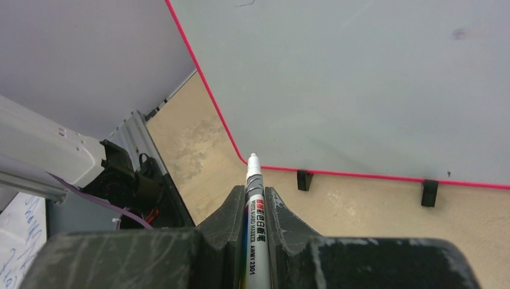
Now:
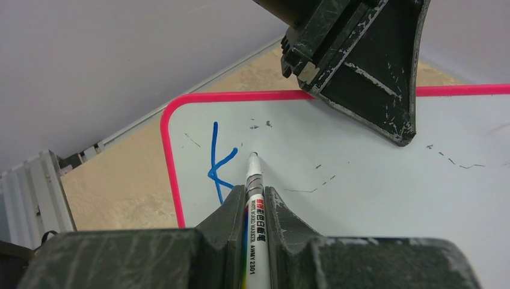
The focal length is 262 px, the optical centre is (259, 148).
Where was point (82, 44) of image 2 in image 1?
[133, 18]
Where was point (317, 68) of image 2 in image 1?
moved
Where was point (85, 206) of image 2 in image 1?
[163, 138]
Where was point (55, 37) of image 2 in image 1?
[115, 17]
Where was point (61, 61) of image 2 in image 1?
[124, 36]
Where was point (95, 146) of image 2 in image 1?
[165, 101]
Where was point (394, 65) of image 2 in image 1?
moved
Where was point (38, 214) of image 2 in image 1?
[137, 150]
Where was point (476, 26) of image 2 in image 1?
out of view
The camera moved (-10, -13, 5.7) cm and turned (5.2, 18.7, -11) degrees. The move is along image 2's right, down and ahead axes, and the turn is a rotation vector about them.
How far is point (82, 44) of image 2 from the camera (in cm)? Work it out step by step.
Same point in image 1: (133, 18)
Lens distortion: small
With the camera's turn undone = (133, 18) rotated by (-5.2, -18.7, 11) degrees = (48, -13)
Disparity in y = -13 - 44 = -57 px
Pixels from centre = -13 - 148 = -161 px
Depth = (focal length * move down - pixels from centre * move ahead) / disparity = (262 * (-13) - (-161) * 5.7) / (-57) = (-3406 - (-917.7)) / (-57) = -2488.3 / (-57) = 43.7 cm
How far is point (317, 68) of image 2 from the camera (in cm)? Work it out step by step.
Same point in image 1: it moved, so can't triangulate
Estimated depth: about 12.3 cm
